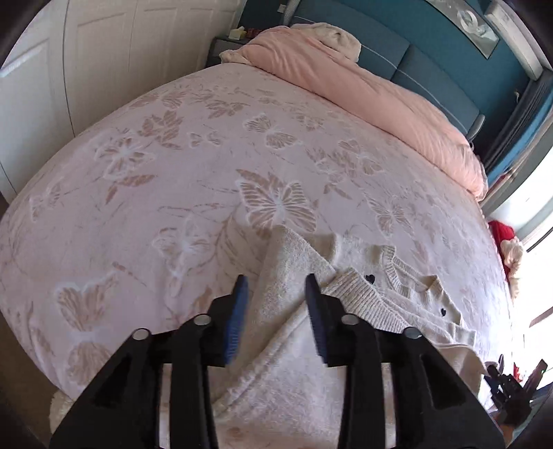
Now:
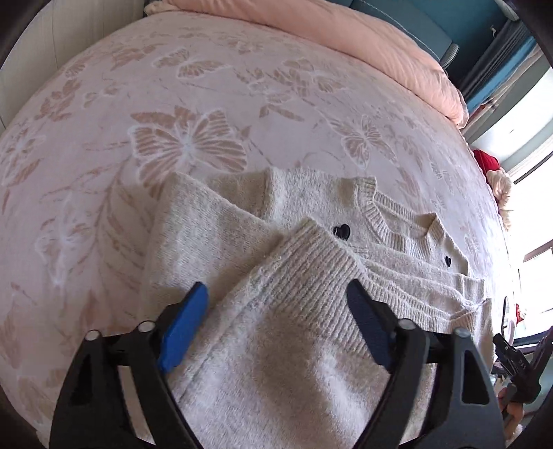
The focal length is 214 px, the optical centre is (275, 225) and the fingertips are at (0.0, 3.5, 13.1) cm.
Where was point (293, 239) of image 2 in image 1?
[343, 276]
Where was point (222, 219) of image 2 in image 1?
[310, 258]
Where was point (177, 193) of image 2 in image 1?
[286, 239]
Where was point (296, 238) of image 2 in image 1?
[344, 276]
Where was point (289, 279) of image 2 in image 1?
[342, 296]
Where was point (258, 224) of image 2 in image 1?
[328, 266]
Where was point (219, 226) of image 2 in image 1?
[309, 262]
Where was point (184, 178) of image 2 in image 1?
[289, 230]
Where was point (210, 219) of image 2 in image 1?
[304, 256]
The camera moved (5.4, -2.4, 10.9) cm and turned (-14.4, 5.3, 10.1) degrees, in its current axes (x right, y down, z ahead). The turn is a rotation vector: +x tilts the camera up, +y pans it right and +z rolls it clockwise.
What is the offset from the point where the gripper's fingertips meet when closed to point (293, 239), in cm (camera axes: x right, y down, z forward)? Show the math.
Same point in image 1: (343, 276)
Lens distortion: too large to triangulate
Depth by eye ≈ 14.8 cm
Right of the camera = (x − centre x) × depth ÷ focal length = (293 − 275) × 14.8 ÷ 214 = 1.2 cm
Down from the camera = (y − centre y) × depth ÷ focal length = (239 − 225) × 14.8 ÷ 214 = 1.0 cm
From the fingertips = (right, down, depth) − fingertips = (1.2, 1.0, 14.8) − (0.0, 3.5, 13.1) = (1.2, -2.5, 1.7) cm
Between the fingers? no
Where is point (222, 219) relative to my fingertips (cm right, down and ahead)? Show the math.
Same point in image 1: (310, 258)
Lens distortion: small
Corrected for the turn = (310, 258) rotated by (14.4, -5.3, -10.1) degrees = (290, 199)
Disparity in x = 290 − 222 = 68 px
Pixels from centre = 290 − 275 = 15 px
Depth = (focal length × move right − pixels from centre × move ahead) ÷ disparity = (214 × 5.4 − 15 × 10.9) ÷ 68 = (1155.6 − 163.5) ÷ 68 = 992.1 ÷ 68 = 14.6 cm
Right of the camera = (x − centre x) × depth ÷ focal length = (222 − 275) × 14.6 ÷ 214 = -3.6 cm
Down from the camera = (y − centre y) × depth ÷ focal length = (219 − 225) × 14.6 ÷ 214 = -0.4 cm
From the fingertips = (right, down, depth) − fingertips = (-3.6, -0.4, 14.6) − (0.0, 3.5, 13.1) = (-3.6, -3.9, 1.5) cm
Between the fingers? no
